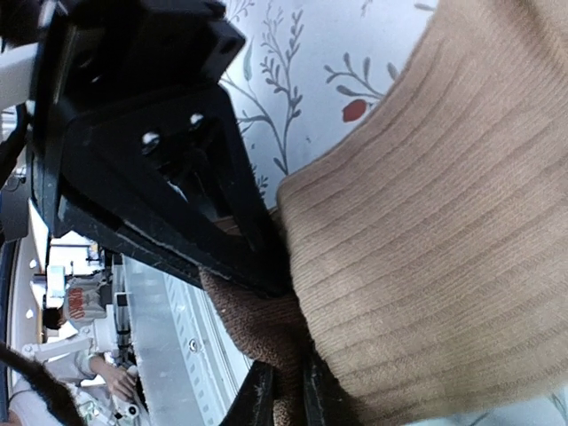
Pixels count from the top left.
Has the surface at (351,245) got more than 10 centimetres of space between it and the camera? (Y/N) N.
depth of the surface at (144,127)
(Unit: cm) The camera is 7.2 centimetres from the surface at (144,127).
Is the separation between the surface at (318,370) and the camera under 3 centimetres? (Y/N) N.
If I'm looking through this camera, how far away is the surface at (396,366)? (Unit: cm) That's 6.3 centimetres.
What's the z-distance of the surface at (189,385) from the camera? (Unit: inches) 8.5 inches or so.
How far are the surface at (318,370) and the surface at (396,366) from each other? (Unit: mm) Roughly 23 millimetres.
